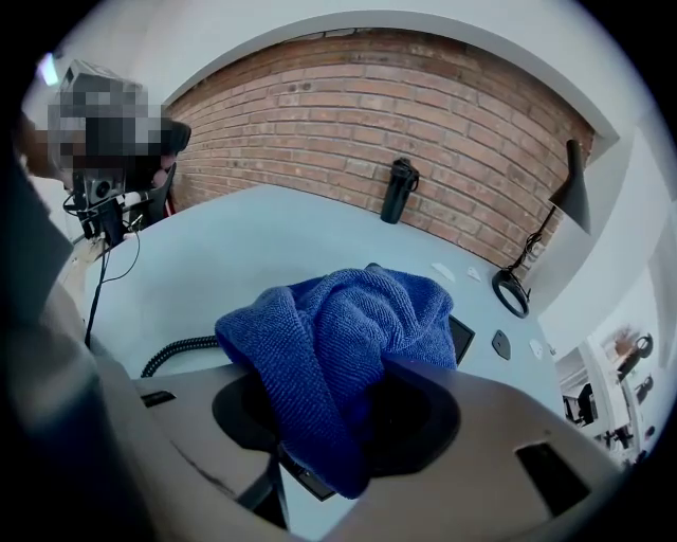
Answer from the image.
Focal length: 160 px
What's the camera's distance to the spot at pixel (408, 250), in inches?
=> 16.2 in
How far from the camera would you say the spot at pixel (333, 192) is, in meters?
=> 0.616 m
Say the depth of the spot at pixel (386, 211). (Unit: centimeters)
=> 51.5 cm
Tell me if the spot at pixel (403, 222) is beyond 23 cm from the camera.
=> Yes
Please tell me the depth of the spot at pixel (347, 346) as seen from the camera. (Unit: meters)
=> 0.087 m
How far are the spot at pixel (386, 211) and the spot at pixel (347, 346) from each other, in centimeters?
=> 51.7 cm
